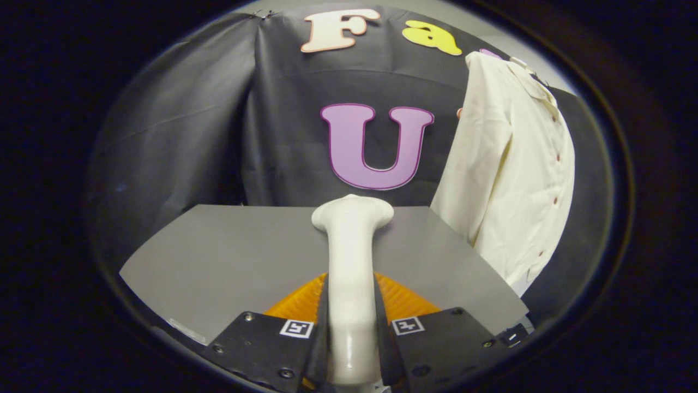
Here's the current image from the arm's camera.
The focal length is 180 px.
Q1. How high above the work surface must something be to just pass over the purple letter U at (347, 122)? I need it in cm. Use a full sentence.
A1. The top of the purple letter U at (347, 122) is 24.1 cm above the work surface.

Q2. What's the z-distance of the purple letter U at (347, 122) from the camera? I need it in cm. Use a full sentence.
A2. From where the picture was taken, the purple letter U at (347, 122) is about 46.0 cm away.

